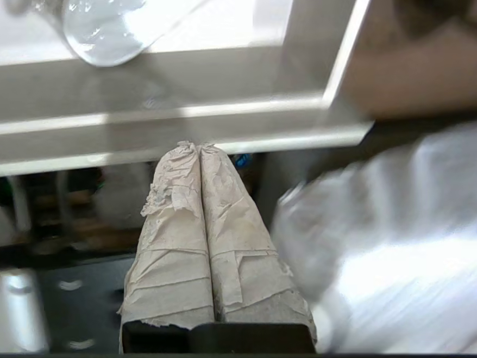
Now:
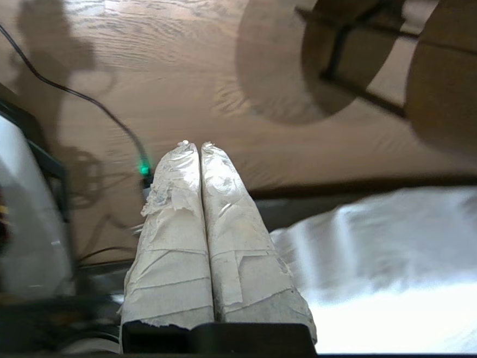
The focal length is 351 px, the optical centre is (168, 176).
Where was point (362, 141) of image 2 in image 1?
[456, 69]
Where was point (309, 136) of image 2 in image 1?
[394, 66]
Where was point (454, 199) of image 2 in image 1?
out of view
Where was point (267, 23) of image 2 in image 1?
out of view
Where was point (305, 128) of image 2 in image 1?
[391, 57]
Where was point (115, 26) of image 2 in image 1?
out of view
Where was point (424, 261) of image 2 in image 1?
out of view
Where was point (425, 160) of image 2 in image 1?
out of view
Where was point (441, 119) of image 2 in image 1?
out of view
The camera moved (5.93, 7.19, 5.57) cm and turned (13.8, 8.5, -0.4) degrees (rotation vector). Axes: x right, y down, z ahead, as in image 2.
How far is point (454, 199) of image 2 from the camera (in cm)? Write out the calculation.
In image 1: out of view, so can't triangulate
Estimated depth ≈ 104.7 cm
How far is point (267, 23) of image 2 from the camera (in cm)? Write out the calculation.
In image 1: out of view, so can't triangulate
Estimated depth ≈ 90.9 cm
